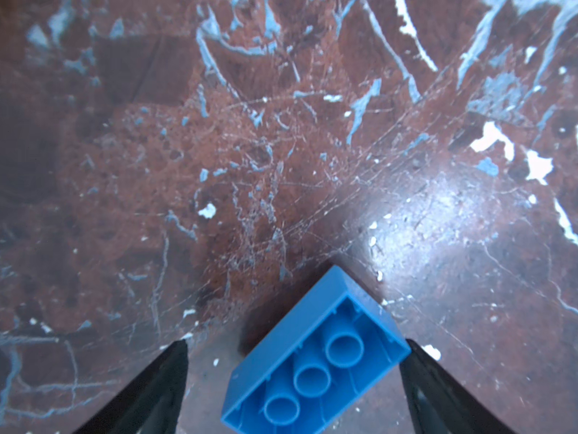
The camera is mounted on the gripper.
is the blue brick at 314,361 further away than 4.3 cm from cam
Yes.

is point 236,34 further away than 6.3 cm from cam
Yes.

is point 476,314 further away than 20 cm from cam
No.

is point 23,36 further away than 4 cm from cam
Yes.

